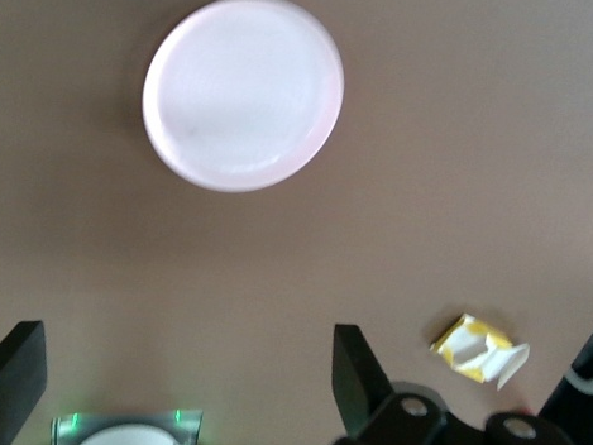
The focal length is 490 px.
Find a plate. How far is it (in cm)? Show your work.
Position in the image: (244, 82)
Endpoints: (169, 166), (316, 19)
Apparent size = √((316 − 169)² + (166 − 19)²) = 208 px
True size ≈ 19.1 cm
Depth = focal length × true size / apparent size = 490 × 19.1 / 208 = 45.0 cm
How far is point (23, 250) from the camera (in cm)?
50.3
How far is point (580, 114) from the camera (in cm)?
54.3
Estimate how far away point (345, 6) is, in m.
0.445
